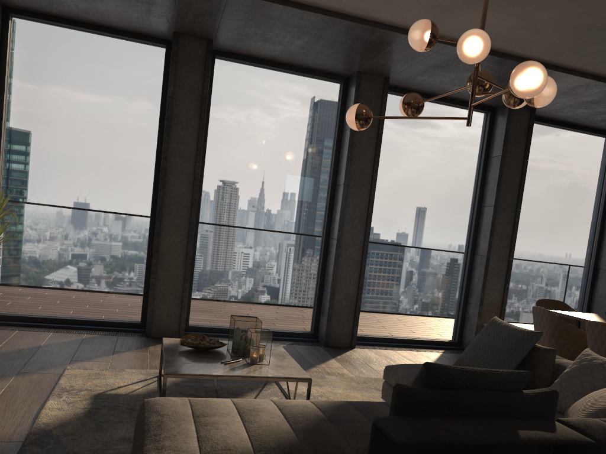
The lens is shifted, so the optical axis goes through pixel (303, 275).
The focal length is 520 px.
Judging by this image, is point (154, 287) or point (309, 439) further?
point (154, 287)

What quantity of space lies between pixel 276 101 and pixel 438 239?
8.32 ft

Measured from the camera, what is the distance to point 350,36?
15.2 ft

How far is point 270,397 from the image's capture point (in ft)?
12.5

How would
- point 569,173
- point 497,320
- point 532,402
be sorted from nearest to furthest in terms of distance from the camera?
point 532,402 → point 497,320 → point 569,173

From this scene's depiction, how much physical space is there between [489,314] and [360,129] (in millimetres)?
3582

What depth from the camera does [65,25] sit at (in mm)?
5006

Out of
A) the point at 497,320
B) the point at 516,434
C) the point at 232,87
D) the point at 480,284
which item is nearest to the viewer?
the point at 516,434

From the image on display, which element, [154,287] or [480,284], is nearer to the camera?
[154,287]

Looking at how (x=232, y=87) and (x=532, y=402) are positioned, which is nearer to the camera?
(x=532, y=402)

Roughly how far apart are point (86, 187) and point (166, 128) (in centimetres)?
102

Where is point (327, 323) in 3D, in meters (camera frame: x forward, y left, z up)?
(5.80, -0.27, -0.54)

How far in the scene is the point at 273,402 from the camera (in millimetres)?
2693

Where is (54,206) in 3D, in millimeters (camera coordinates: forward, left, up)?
(5190, 2471, 684)

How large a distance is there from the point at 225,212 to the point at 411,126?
7.87 ft

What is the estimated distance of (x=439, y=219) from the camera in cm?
636

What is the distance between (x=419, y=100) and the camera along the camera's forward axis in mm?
3958

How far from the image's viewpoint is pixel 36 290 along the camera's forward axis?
524cm

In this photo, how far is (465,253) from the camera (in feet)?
21.4

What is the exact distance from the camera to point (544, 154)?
6.66 metres

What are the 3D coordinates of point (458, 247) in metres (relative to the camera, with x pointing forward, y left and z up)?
(6.48, -1.93, 0.34)

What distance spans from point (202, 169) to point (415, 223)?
2.59 meters

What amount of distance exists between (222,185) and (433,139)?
2571mm
